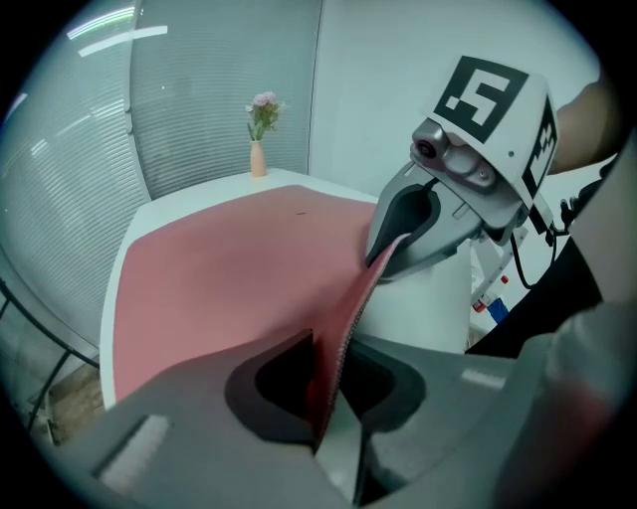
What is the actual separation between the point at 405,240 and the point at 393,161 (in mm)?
1008

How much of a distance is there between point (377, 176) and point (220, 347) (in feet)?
3.792

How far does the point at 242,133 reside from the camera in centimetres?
63.8

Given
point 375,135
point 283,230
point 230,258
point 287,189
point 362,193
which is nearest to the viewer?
point 230,258

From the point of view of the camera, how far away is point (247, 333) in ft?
0.392

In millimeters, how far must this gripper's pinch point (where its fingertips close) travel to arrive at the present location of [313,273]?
61

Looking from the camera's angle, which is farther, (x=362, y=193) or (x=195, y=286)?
(x=362, y=193)

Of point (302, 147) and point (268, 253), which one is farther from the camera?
point (302, 147)

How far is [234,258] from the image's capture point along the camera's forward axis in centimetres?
16.5

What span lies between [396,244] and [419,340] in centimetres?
9.3

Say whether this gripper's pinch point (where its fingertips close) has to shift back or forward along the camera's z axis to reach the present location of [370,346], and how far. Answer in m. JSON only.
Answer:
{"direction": "back", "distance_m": 0.039}

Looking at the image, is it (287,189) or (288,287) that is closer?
(288,287)

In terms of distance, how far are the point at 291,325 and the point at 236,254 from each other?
0.363 feet

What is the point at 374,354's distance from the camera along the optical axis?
0.208ft

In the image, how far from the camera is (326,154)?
1093mm

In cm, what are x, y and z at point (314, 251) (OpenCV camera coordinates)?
(-0.8, -0.5, 18.6)

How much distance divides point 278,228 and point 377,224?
14.3 centimetres

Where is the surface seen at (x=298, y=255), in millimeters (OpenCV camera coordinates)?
(-26, 1, 177)

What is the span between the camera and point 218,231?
0.669 feet

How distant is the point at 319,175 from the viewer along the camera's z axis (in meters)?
1.172

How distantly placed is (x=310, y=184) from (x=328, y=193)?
98 millimetres

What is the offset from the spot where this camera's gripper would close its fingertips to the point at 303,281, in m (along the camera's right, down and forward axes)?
(-0.026, -0.026, 0.043)

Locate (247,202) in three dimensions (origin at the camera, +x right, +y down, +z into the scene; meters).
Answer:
(-0.153, -0.111, 0.286)

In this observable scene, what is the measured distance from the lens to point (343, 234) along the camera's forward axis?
219 millimetres

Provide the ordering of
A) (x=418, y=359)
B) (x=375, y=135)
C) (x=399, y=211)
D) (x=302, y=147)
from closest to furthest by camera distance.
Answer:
(x=418, y=359) < (x=399, y=211) < (x=375, y=135) < (x=302, y=147)

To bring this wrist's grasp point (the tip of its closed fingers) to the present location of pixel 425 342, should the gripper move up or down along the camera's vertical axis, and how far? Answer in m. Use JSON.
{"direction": "down", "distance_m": 0.028}

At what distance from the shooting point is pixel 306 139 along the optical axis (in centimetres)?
92.2
